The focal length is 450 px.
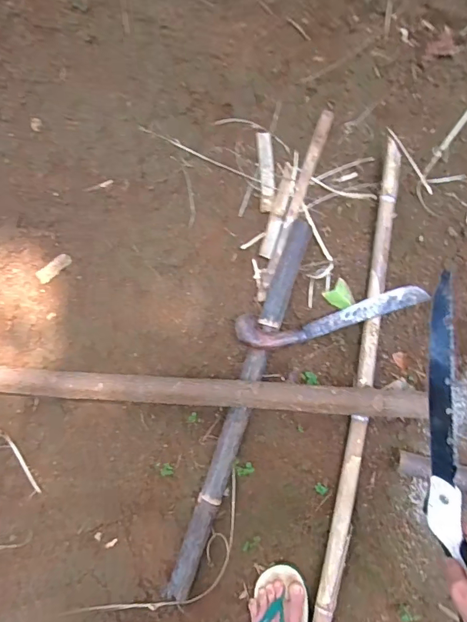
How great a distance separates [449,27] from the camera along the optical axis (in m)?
0.98

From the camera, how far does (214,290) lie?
0.96 m

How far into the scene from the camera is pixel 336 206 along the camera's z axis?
959 millimetres

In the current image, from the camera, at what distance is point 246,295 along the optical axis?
95.7 cm

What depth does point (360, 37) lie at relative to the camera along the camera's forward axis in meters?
1.00

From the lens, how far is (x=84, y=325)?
98.1cm

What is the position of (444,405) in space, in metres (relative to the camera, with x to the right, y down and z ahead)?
(0.282, 0.127, 0.597)

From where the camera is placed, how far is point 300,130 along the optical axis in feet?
3.21

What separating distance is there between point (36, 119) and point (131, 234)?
0.35 m

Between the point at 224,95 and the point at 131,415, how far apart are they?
0.73m

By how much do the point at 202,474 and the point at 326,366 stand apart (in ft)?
1.14

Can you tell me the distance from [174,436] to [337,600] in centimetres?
46.4

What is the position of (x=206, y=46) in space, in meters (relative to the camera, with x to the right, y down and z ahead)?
(-0.060, -0.593, 1.000)

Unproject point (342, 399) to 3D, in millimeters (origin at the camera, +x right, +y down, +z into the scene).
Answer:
(202, 164, 828)

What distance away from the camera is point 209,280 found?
966 millimetres

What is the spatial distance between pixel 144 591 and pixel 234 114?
1046mm

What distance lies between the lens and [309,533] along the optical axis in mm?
918

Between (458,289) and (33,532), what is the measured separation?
1024 millimetres
